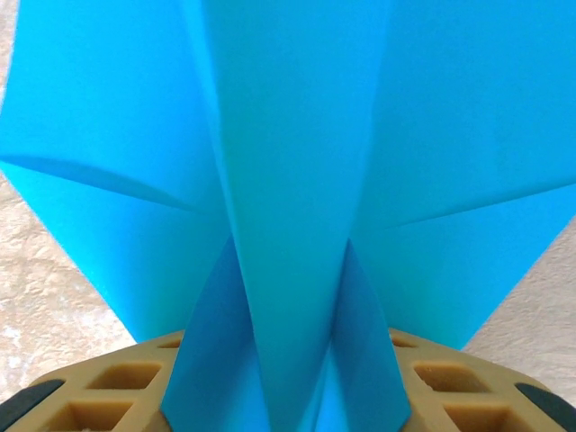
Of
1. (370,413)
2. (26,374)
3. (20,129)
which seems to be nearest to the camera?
(370,413)

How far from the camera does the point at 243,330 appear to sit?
0.083 m

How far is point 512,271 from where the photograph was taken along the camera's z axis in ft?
0.264

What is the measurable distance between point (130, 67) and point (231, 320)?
0.201 ft

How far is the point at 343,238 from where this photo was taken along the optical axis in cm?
8.3

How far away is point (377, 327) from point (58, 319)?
96 mm

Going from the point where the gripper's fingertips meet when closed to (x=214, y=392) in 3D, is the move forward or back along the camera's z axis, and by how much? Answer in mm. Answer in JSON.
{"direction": "back", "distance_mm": 21}

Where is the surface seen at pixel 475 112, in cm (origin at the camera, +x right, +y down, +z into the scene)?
(4.1, -2.2, 7.5)

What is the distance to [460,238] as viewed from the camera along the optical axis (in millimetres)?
80

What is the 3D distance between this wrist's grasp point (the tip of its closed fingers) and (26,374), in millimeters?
88

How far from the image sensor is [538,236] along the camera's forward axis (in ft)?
0.257

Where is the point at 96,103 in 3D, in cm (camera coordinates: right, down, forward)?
(-4.5, -2.6, 8.4)

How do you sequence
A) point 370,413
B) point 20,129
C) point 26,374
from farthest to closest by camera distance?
point 26,374 → point 20,129 → point 370,413

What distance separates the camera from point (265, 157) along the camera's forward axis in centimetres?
7.2

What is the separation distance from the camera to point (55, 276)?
0.339 feet

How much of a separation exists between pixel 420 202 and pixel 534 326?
0.139ft

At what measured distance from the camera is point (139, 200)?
0.089 metres

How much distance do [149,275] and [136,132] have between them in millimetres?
37

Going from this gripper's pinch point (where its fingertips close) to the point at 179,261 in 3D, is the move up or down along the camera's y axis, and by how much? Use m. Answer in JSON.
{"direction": "up", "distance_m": 0.022}

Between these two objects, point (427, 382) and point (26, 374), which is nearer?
point (427, 382)

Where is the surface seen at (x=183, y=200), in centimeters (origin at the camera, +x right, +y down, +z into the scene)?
(-2.6, -0.3, 8.9)

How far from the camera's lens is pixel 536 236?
78 mm

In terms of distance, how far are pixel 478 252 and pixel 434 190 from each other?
0.057 ft

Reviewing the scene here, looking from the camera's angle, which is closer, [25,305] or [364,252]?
[364,252]

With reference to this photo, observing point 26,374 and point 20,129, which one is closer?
point 20,129

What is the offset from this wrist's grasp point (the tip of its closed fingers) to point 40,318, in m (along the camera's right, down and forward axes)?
(-0.076, -0.002, 0.014)
